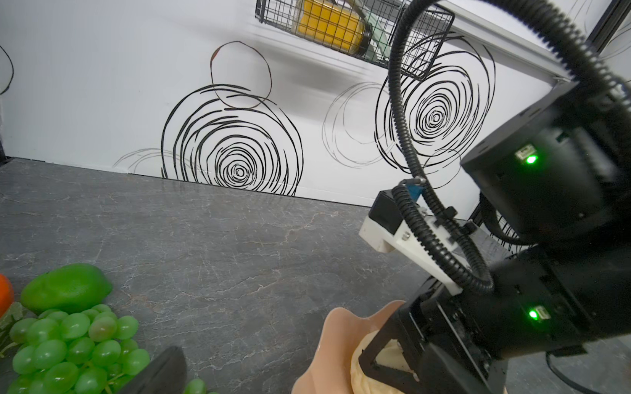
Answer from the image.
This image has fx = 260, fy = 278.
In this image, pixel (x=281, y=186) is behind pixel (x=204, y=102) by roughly 0.121 m.
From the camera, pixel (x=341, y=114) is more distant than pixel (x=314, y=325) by 0.283 m.
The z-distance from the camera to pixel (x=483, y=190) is 0.156 m.
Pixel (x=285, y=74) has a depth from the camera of 0.543 m.
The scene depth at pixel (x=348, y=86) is 0.588 m.
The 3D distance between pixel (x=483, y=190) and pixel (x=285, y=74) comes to 0.481 m.
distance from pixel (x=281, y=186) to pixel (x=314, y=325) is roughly 0.377 m
